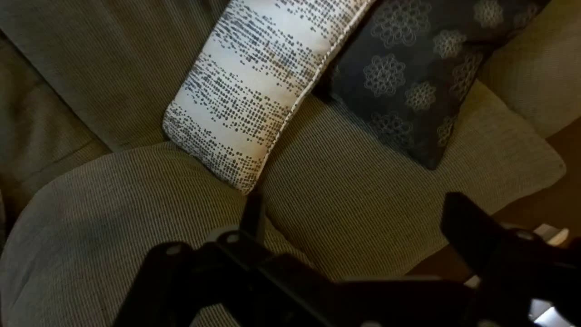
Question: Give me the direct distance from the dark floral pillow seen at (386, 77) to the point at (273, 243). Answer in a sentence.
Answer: The 3D distance between the dark floral pillow seen at (386, 77) and the point at (273, 243) comes to 35.8 cm.

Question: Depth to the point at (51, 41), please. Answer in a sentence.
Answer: The point at (51, 41) appears at a camera distance of 58.4 cm.

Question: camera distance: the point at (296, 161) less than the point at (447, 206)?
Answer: No

